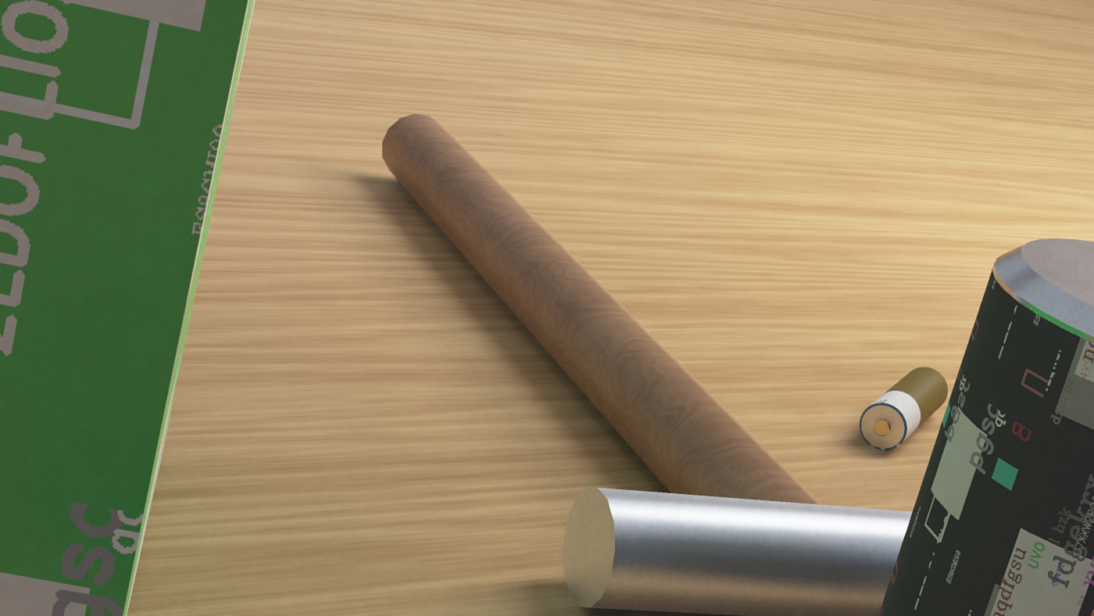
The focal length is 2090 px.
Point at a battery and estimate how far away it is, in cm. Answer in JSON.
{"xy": [903, 408], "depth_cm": 60.9}
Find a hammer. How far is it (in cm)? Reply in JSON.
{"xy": [662, 422], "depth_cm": 53.2}
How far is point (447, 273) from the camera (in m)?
0.668
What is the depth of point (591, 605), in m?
0.457
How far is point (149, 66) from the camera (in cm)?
29.5
